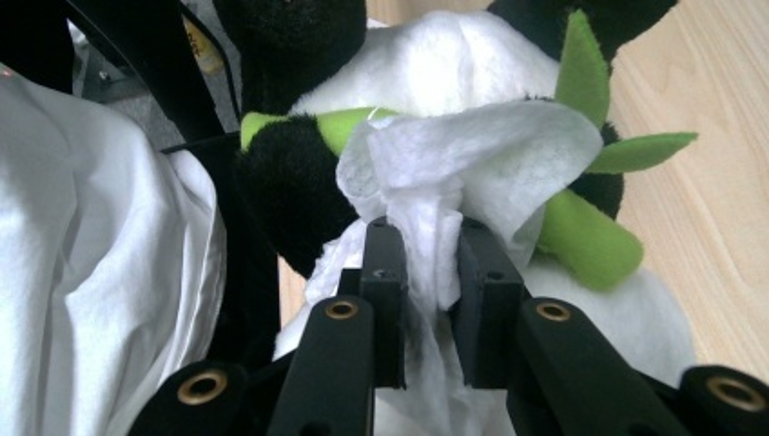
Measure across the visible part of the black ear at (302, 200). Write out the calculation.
Real span: about 4.4 cm
Edges: (263, 129), (325, 242)
Apparent span = sqrt((325 - 263)^2 + (242 - 129)^2) = 129 px
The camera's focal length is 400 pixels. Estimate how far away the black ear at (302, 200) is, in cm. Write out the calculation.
Depth = focal length * real span / apparent span = 400 * 4.4 / 129 = 13.6 cm
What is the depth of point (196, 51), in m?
1.104
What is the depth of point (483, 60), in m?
0.137
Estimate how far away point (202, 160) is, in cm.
37.8
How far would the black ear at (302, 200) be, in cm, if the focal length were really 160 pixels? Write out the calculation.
Depth = focal length * real span / apparent span = 160 * 4.4 / 129 = 5.5 cm
